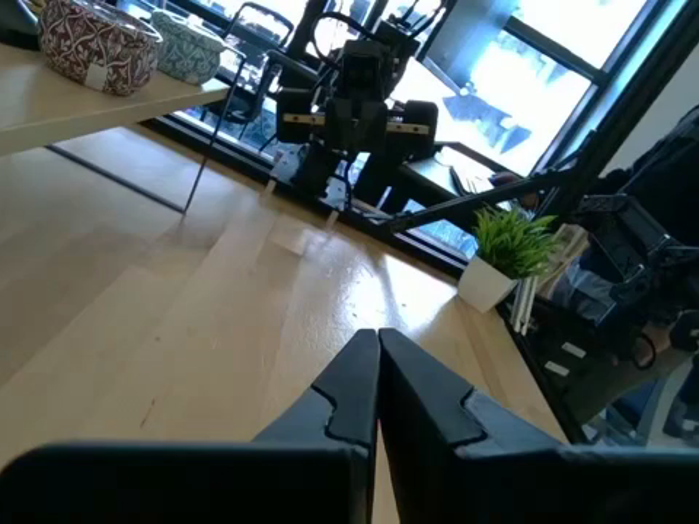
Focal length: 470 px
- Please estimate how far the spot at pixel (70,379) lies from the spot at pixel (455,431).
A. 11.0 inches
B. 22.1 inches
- A
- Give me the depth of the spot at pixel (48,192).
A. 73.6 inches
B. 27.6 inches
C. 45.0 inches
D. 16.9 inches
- D
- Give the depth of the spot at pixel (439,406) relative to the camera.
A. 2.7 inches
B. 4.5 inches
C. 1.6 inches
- A
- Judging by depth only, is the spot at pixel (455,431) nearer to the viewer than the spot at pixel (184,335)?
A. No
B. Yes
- B
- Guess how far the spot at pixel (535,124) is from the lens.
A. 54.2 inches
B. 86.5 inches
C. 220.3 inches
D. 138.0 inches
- D
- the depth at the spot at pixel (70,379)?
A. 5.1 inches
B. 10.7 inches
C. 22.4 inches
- B
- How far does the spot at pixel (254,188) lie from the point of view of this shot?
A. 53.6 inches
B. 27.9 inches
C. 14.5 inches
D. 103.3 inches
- B
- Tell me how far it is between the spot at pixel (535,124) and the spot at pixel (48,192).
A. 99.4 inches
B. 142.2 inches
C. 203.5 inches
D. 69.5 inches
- B
